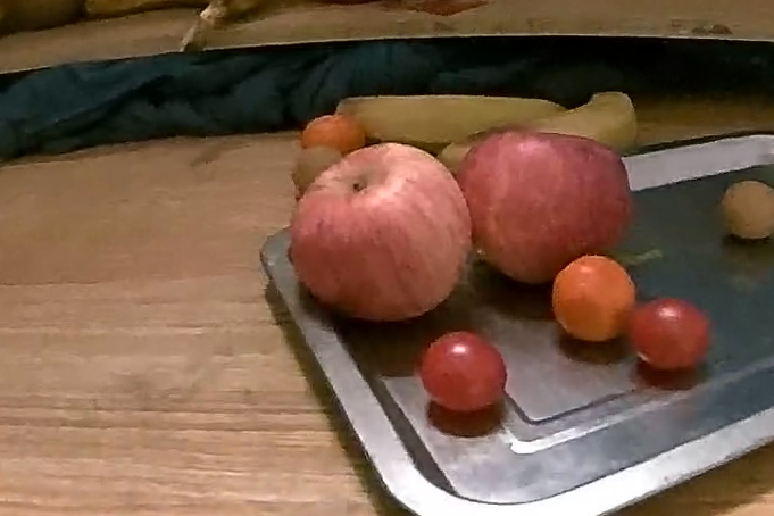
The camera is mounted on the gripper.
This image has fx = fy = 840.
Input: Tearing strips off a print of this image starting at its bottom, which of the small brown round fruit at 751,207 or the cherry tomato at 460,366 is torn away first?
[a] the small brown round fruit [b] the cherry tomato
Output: [b] the cherry tomato
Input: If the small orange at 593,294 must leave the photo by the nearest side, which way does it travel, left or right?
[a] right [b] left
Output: [a] right
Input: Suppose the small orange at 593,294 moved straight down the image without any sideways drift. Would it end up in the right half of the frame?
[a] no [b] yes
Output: [b] yes
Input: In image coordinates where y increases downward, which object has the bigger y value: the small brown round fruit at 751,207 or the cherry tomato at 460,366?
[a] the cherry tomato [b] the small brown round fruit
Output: [a] the cherry tomato
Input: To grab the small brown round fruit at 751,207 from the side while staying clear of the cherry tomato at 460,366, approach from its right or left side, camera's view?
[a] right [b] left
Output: [a] right
